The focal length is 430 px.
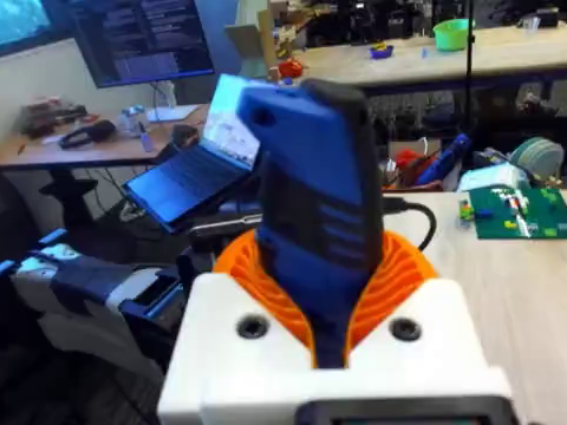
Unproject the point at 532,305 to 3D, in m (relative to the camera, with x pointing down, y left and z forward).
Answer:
(0.126, -0.335, 0.561)

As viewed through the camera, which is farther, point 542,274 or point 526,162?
point 526,162

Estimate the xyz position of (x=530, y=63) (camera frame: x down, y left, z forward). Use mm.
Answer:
(-678, -1119, 1863)

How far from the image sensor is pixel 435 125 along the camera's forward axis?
8.741 ft

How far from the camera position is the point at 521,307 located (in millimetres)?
560

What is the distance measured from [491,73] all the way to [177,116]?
1.435 meters

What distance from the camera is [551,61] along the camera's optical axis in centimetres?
183.8

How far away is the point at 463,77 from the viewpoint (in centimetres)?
193.3

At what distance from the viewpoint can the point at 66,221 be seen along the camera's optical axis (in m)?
2.017

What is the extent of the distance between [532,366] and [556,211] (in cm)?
35.2

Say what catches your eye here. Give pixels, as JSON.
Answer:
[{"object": "screwdriver", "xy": [311, 213]}]

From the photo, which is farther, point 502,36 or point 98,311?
point 502,36

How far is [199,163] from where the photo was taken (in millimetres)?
1194

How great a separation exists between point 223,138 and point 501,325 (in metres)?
0.850

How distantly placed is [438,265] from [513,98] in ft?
6.920

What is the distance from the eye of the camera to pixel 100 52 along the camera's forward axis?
6.348 ft

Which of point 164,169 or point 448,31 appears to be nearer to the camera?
point 164,169

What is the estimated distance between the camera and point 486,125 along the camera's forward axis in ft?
6.777
